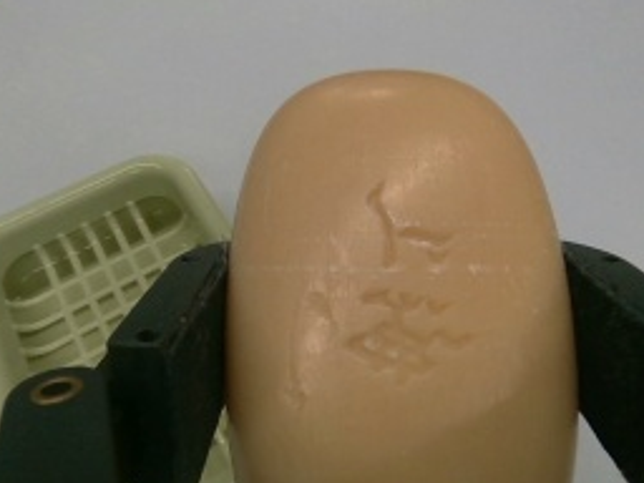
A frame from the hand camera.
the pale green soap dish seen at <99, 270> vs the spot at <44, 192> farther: spot at <44, 192>
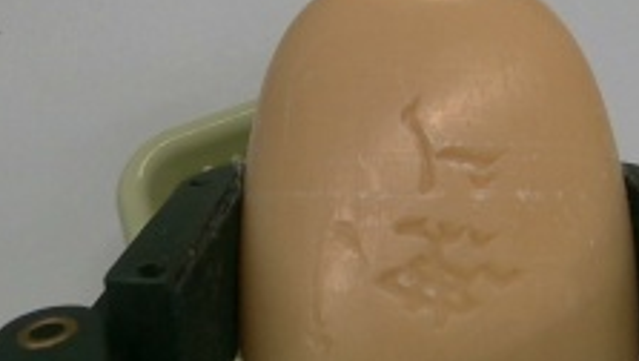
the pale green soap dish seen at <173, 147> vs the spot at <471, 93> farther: pale green soap dish seen at <173, 147>
